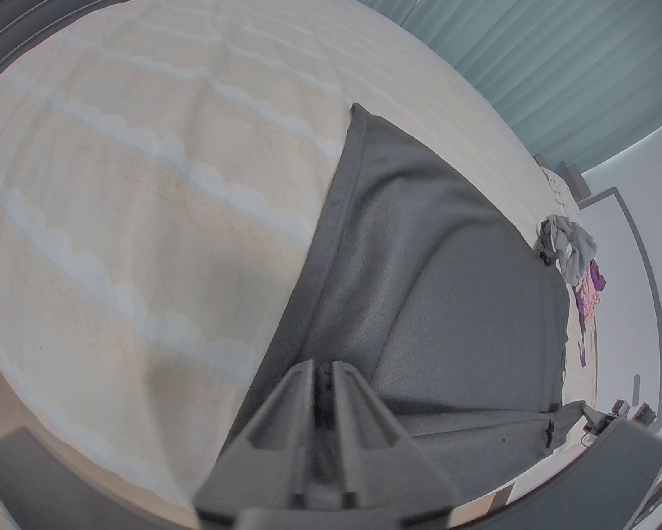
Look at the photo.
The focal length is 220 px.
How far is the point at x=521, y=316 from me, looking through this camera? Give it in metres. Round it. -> 0.22
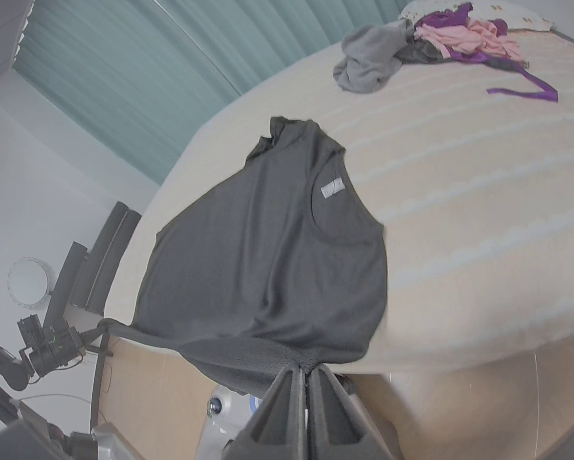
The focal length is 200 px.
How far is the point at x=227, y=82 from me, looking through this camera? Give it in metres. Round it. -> 1.49
